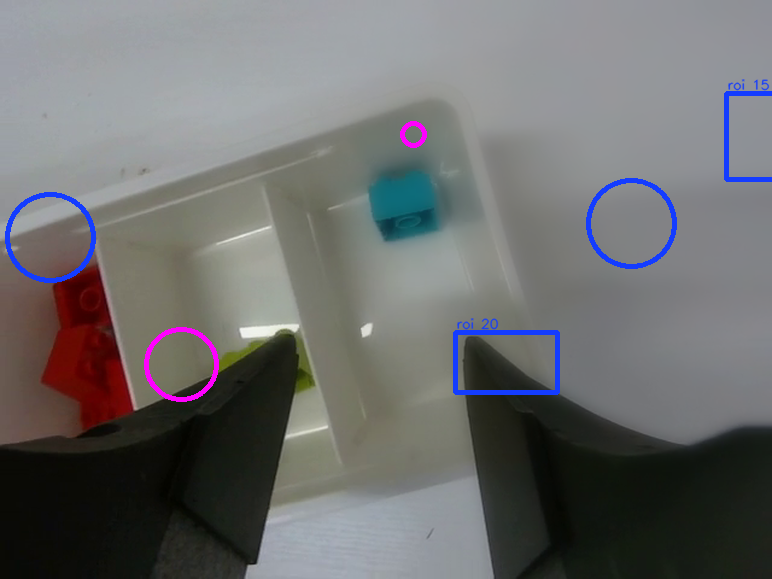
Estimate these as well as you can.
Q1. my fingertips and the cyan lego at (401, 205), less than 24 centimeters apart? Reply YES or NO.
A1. YES.

